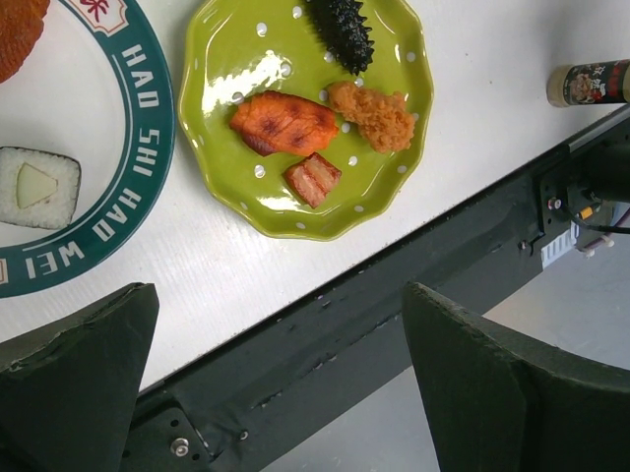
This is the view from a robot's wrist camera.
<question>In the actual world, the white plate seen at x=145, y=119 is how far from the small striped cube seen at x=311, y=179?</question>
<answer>approx 11.9 cm</answer>
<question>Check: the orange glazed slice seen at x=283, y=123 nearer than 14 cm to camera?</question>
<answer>no</answer>
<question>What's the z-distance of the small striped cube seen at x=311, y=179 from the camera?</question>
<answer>About 30.8 cm.</answer>
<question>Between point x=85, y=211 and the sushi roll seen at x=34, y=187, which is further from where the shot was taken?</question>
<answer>Point x=85, y=211 is further.</answer>
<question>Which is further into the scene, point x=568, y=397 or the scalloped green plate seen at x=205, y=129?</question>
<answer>The scalloped green plate seen at x=205, y=129 is the more distant one.</answer>
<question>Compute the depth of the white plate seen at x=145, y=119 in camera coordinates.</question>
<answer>The camera is 24.7 cm from the white plate seen at x=145, y=119.</answer>
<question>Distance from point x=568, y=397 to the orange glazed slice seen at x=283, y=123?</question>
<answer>My estimate is 24.1 cm.</answer>
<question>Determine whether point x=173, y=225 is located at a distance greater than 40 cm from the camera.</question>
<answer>no</answer>
